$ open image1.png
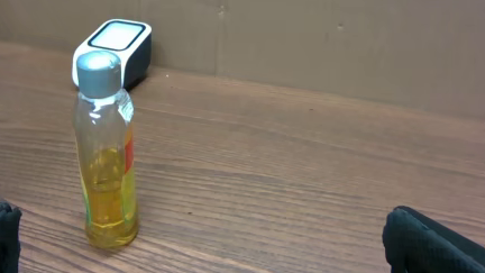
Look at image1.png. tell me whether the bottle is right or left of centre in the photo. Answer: left
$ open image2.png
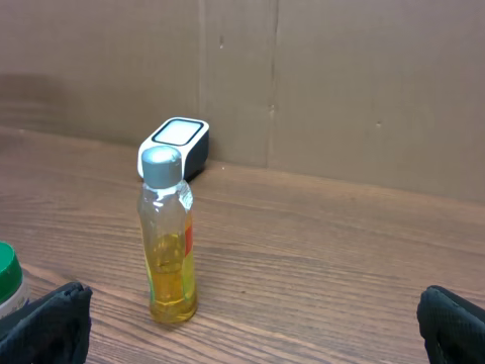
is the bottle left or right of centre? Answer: left
